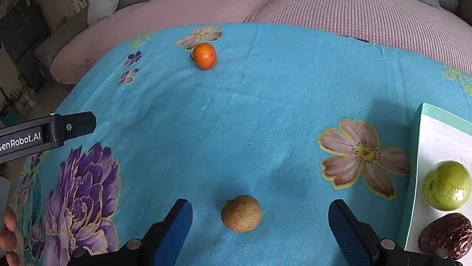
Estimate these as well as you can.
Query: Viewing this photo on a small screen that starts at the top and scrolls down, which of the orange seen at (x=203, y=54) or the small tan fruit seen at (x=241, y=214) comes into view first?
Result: the orange
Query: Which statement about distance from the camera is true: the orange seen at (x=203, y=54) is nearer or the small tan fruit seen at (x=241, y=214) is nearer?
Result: the small tan fruit is nearer
